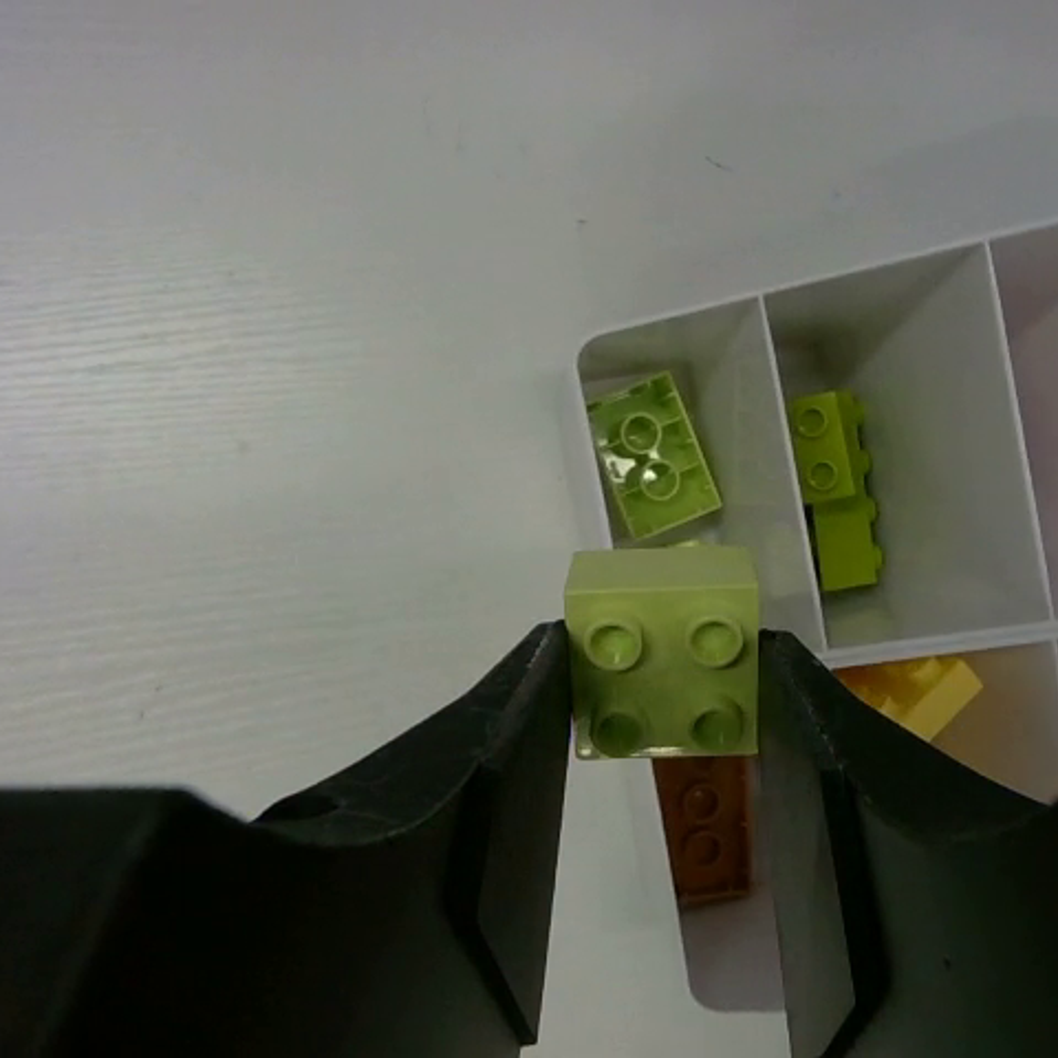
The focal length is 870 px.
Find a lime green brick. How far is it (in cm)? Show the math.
Location: (662, 618)
Edge pixels: (661, 550), (664, 755)
Apparent size = √((664 - 661)² + (755 - 550)²) = 205 px
Real size ≈ 3.4 cm
Depth = focal length × real size / apparent size = 870 × 3.4 / 205 = 14.4 cm
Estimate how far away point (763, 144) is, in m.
0.31
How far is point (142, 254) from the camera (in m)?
0.27
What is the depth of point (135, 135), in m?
0.27
